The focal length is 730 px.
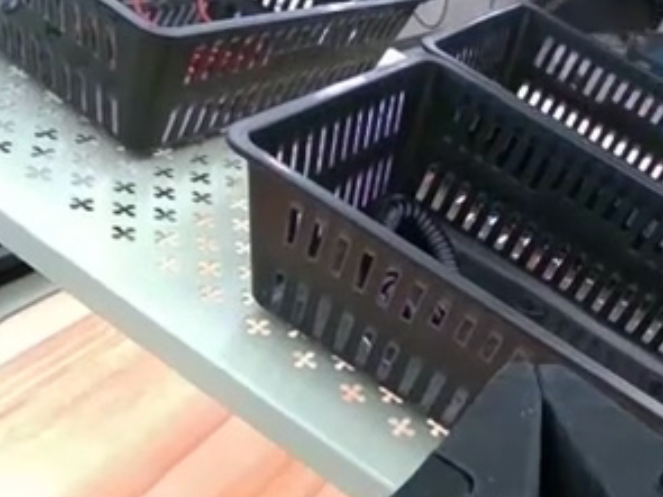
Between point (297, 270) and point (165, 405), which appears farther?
point (165, 405)

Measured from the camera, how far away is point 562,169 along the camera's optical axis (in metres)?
0.244

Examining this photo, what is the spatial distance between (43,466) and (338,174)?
7.60 inches

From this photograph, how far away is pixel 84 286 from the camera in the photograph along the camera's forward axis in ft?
0.685

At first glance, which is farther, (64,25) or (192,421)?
(192,421)

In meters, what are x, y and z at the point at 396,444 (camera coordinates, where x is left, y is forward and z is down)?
(-0.017, 0.187, 0.050)

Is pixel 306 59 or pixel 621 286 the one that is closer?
pixel 621 286

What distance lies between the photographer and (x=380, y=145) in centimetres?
24.5

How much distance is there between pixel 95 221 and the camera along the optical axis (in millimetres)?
222

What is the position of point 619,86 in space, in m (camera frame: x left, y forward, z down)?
(-0.135, 0.328, -0.077)

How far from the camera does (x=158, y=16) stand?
32.5cm

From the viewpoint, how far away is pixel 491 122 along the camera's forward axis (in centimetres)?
25.1

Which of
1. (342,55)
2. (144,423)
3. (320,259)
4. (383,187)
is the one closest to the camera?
(320,259)

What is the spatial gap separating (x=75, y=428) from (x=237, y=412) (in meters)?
0.177

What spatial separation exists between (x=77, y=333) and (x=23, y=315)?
26mm

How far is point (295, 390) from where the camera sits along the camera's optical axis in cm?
19.2

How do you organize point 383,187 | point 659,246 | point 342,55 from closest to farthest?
1. point 659,246
2. point 383,187
3. point 342,55

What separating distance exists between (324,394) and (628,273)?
119 mm

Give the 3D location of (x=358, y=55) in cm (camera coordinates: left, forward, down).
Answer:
(-1.2, 30.3, -7.9)

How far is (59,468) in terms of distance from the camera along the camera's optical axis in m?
0.327

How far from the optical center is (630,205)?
9.26 inches

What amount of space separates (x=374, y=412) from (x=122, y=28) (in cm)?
12.5

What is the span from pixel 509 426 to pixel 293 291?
0.394ft
